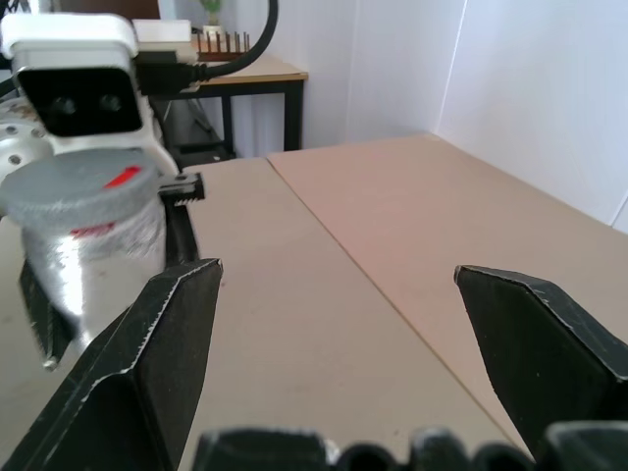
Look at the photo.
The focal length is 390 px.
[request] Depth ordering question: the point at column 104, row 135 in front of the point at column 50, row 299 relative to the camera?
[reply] no
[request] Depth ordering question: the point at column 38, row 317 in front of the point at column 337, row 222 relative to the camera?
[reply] yes
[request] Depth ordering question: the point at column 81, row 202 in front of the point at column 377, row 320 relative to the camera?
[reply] yes
